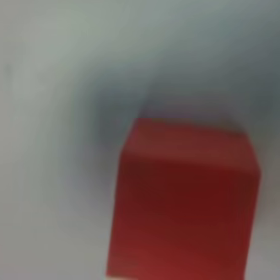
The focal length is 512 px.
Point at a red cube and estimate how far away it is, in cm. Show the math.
Location: (184, 200)
Opposite edges: (114, 197), (253, 213)
Span in pixels = √((253 - 114)² + (213 - 197)²) = 140 px
Physical span ≈ 4.0 cm
Distance from the camera = focal length · physical span / span in pixels = 512 · 4.0 / 140 = 14.6 cm
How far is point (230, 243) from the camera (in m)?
0.147
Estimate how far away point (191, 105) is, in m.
0.183
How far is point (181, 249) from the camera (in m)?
0.147
